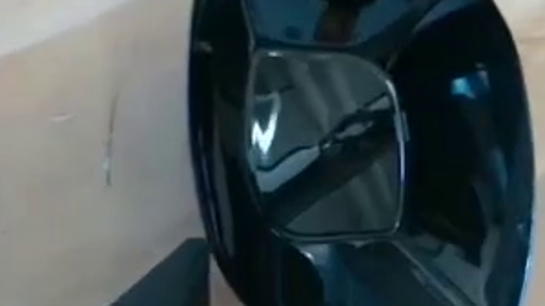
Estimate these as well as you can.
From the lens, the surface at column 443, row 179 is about 11.3 centimeters away.
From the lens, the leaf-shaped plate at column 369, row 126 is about 11.0 centimeters away.
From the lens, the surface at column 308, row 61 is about 10.7 centimeters away.
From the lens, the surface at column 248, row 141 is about 10.1 centimeters away.
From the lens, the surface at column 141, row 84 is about 12.5 centimeters away.
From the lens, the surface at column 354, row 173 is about 10.8 centimeters away.
